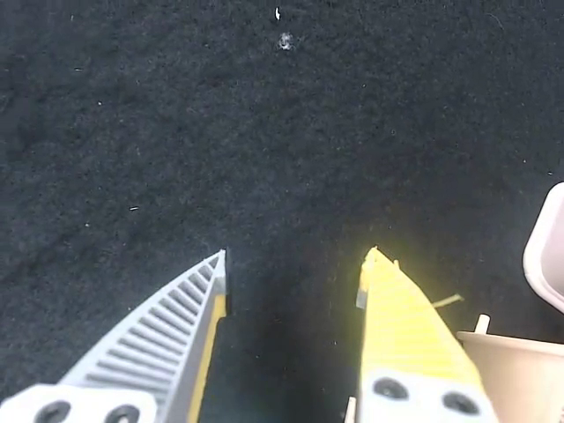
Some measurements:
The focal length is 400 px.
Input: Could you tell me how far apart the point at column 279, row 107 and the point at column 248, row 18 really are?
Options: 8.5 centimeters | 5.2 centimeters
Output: 5.2 centimeters
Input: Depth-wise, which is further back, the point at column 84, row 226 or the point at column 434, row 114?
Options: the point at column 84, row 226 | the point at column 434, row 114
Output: the point at column 434, row 114
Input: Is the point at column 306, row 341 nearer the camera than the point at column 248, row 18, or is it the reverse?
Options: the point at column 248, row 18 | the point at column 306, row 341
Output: the point at column 306, row 341
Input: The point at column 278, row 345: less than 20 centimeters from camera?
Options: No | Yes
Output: Yes
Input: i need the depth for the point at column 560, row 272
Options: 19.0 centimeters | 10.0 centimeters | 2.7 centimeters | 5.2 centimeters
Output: 19.0 centimeters
